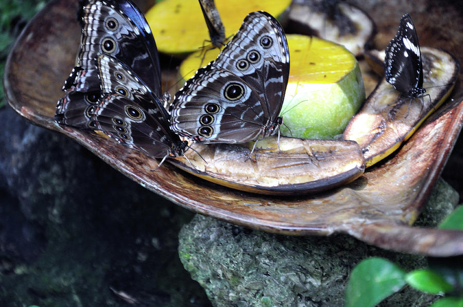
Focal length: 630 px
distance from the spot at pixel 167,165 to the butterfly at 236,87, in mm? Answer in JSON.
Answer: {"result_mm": 63}
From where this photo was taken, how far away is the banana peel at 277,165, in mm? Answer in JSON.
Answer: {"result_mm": 362}
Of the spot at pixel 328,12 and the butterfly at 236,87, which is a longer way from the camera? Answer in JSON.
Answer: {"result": "spot at pixel 328,12"}
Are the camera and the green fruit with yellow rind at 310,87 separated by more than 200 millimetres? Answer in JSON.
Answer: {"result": true}
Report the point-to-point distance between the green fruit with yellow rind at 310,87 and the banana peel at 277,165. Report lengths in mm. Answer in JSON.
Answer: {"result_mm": 62}
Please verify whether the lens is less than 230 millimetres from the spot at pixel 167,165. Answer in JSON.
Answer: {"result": false}
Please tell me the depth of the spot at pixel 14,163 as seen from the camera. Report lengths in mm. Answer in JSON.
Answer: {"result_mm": 460}
